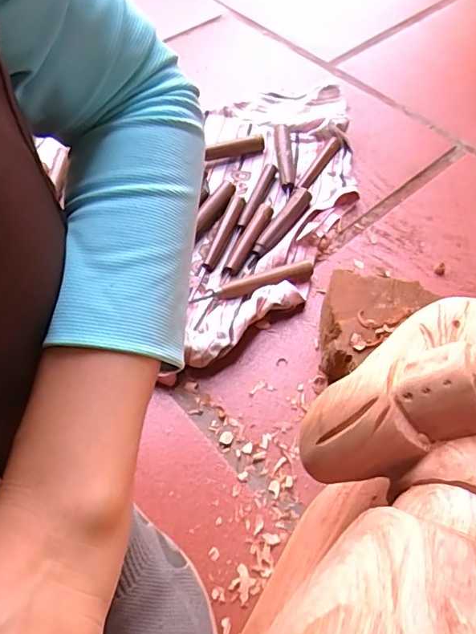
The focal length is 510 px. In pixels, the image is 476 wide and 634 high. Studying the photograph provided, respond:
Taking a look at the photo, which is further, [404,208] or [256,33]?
[256,33]

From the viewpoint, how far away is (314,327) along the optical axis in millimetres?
548

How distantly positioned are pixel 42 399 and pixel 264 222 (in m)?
0.457

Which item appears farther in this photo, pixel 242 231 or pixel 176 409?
pixel 242 231

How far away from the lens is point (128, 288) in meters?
0.205

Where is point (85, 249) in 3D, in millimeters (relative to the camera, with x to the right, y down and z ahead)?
(-62, -28, 208)

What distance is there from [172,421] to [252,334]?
0.412ft

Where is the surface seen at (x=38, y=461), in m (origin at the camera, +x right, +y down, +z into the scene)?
(-0.069, 0.050, 0.182)

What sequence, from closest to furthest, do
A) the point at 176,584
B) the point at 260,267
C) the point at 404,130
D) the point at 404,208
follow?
the point at 176,584 → the point at 260,267 → the point at 404,208 → the point at 404,130

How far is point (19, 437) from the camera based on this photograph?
0.621 feet

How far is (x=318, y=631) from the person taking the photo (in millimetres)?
202

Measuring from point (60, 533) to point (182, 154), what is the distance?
6.27 inches

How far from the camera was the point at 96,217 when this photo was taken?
21.2cm

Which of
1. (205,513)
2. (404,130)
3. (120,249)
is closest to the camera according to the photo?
(120,249)

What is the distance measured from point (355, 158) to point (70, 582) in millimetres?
658

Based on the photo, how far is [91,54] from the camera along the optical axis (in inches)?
7.71

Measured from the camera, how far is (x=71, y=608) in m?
0.161

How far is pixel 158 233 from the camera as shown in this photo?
0.703 ft

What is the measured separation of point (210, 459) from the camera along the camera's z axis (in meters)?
0.472

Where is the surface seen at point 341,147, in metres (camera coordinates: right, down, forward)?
(0.148, -0.243, 0.703)

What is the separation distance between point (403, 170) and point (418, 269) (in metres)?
0.180

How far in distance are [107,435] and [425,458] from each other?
0.148 m

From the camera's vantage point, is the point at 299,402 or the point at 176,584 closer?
the point at 176,584
